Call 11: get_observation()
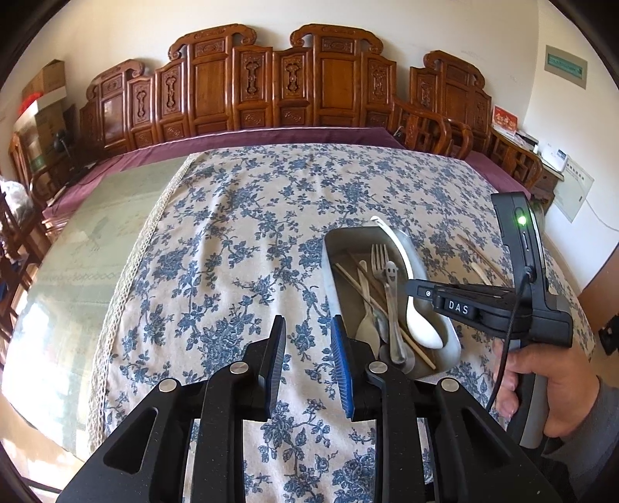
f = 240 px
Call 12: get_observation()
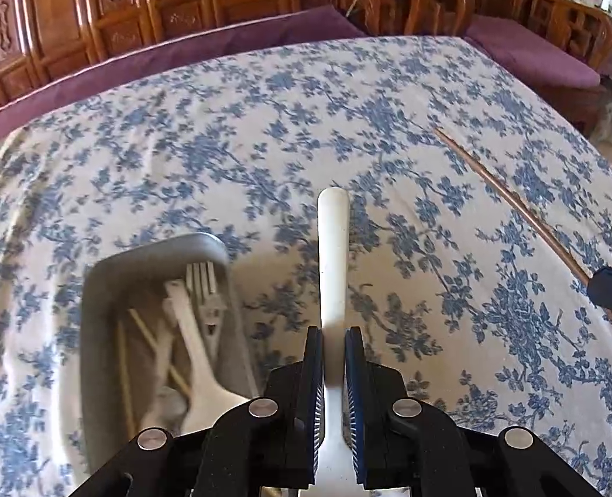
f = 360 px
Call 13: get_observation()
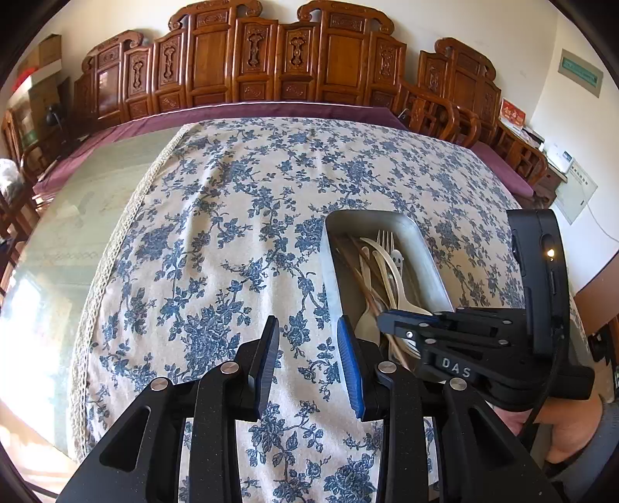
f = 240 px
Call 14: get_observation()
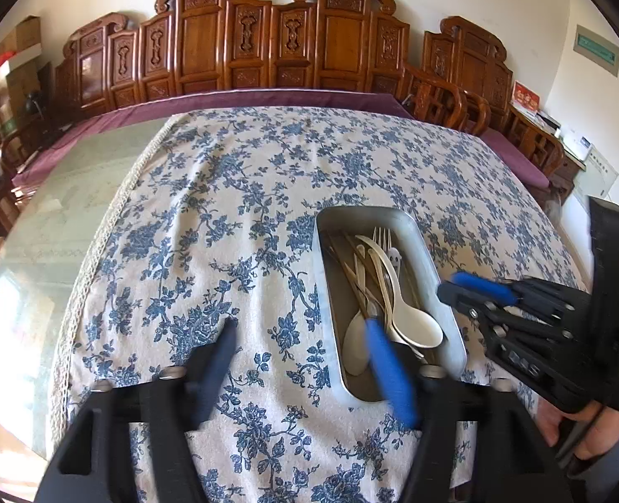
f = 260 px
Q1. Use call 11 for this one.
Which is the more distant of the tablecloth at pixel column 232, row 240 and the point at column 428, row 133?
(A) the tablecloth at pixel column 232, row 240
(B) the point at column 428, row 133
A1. B

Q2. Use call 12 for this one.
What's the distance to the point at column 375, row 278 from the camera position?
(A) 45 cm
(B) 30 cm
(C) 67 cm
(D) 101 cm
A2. B

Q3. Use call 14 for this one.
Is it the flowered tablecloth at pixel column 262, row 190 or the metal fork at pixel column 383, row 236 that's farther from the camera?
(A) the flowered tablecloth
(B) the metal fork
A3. A

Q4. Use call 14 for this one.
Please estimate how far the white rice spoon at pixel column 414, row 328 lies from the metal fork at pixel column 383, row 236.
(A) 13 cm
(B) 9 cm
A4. A

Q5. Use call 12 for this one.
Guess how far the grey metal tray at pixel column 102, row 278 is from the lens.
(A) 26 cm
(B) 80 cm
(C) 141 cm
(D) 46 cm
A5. A

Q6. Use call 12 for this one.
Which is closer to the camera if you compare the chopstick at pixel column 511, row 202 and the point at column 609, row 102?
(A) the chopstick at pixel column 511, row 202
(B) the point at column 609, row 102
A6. A

